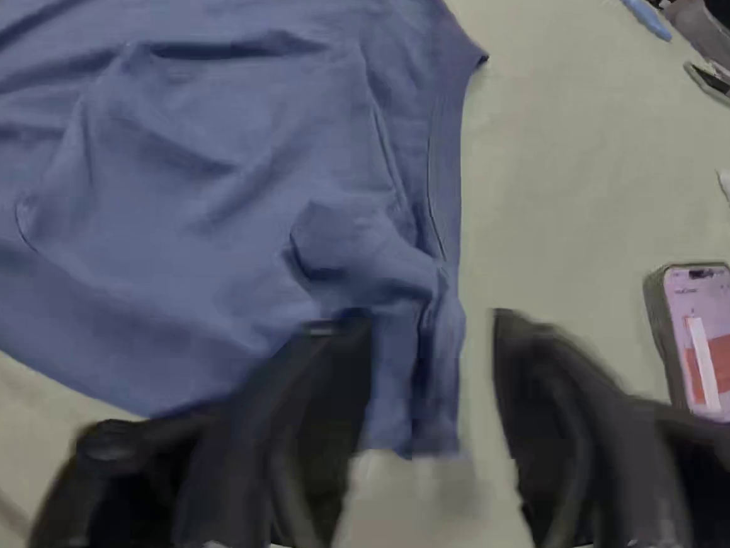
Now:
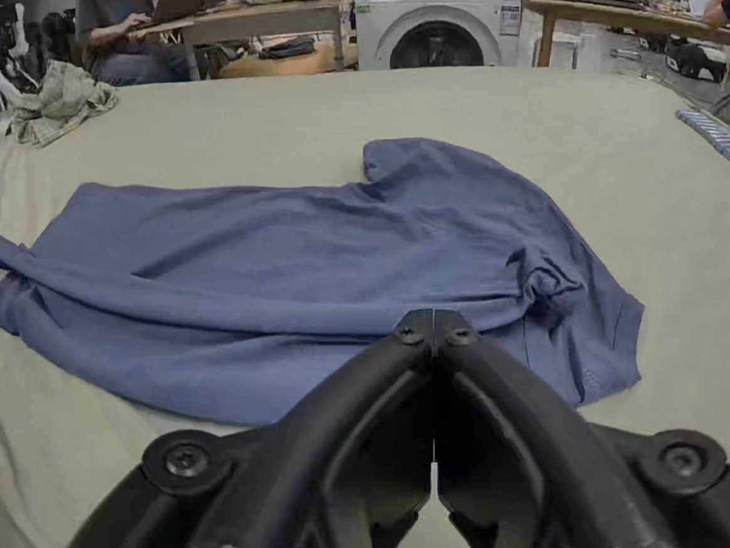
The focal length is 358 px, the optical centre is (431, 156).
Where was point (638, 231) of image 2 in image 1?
[514, 23]
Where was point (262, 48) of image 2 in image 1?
out of view
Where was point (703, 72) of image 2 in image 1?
[664, 2]
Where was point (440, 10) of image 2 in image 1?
out of view
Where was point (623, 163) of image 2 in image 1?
out of view
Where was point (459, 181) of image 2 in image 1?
out of view
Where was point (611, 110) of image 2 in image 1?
out of view
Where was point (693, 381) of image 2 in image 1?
[531, 141]
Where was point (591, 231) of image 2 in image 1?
[461, 10]
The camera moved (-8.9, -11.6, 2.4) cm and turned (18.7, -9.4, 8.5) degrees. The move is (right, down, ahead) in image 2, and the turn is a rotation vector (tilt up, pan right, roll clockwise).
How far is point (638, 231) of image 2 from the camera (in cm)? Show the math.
In image 1: (514, 23)
Lens distortion: too large to triangulate
Depth by eye ≈ 33.6 cm
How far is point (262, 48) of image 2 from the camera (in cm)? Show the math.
In image 1: out of view, so can't triangulate
Depth by eye ≈ 182.9 cm
